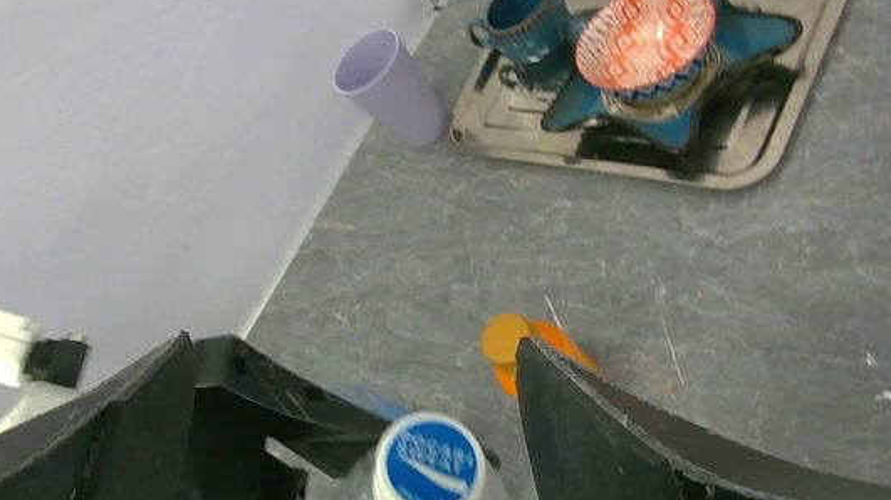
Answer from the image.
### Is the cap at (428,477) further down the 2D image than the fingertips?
Yes.

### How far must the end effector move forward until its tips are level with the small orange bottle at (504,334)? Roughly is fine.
18 cm in the pointing direction.

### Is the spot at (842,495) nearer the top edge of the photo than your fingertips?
No.

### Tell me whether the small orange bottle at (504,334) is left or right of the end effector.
It's right for the small orange bottle at (504,334).

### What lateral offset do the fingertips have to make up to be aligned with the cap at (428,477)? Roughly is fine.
Approximately 2 cm right.

